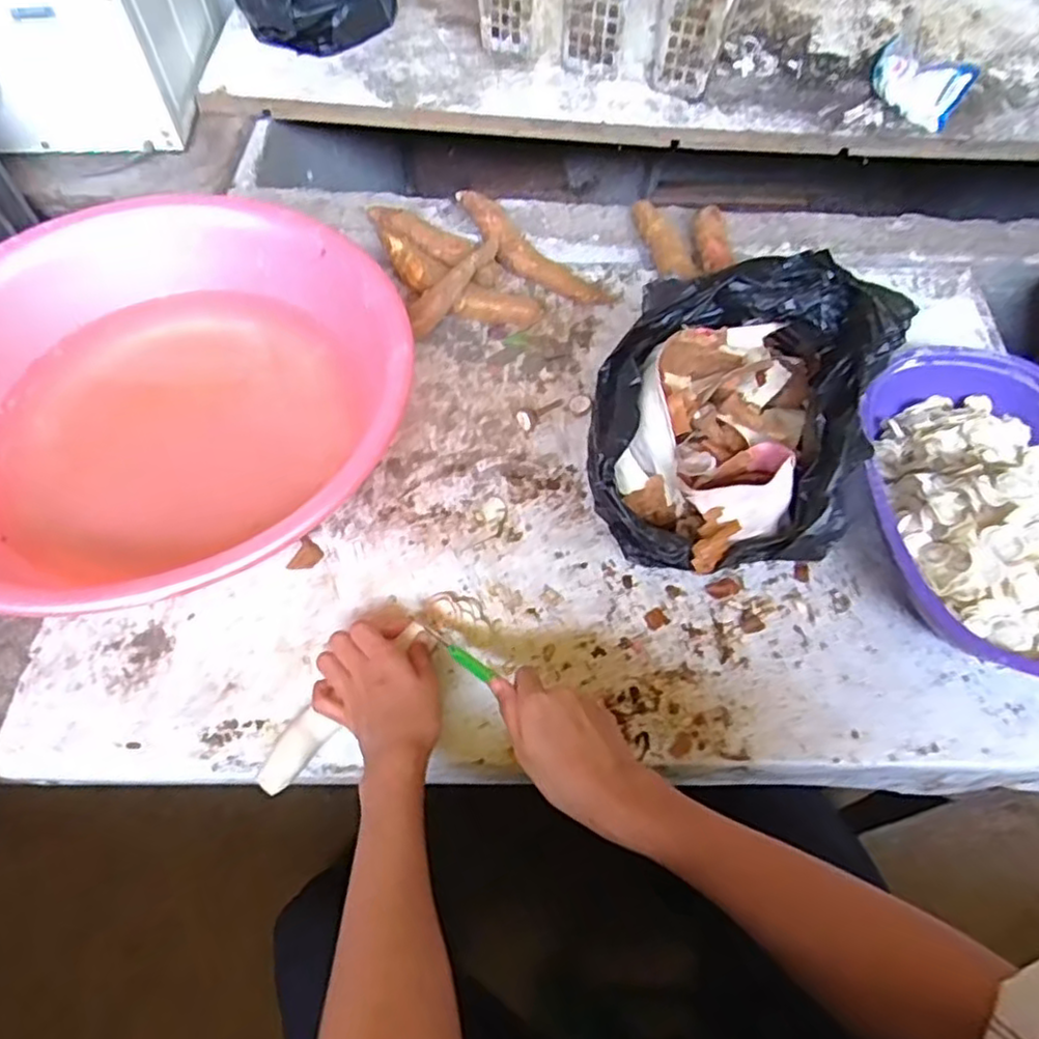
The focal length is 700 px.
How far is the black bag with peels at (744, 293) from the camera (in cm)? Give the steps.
Edges: (601, 366), (887, 364)
True size: about 24.6 cm
Size in pixels = sqrt((887 - 601)^2 + (366 - 364)^2) = 286 px
Depth = focal length * true size / size in pixels = 700 * 24.6 / 286 = 60.2 cm
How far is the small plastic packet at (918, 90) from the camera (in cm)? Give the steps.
Edges: (874, 60), (961, 101)
True size: about 11.7 cm
Size in pixels = sqrt((961 - 874)^2 + (101 - 60)^2) = 96 px
Depth = focal length * true size / size in pixels = 700 * 11.7 / 96 = 85.3 cm
